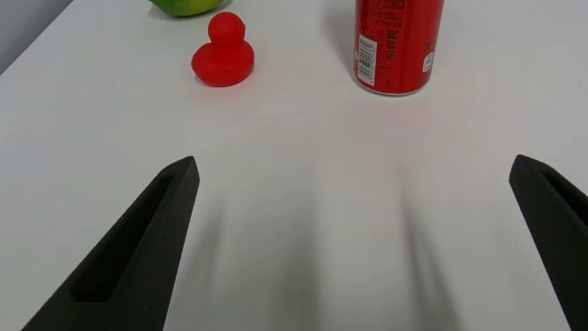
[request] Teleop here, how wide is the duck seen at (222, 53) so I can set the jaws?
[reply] 3.5 cm
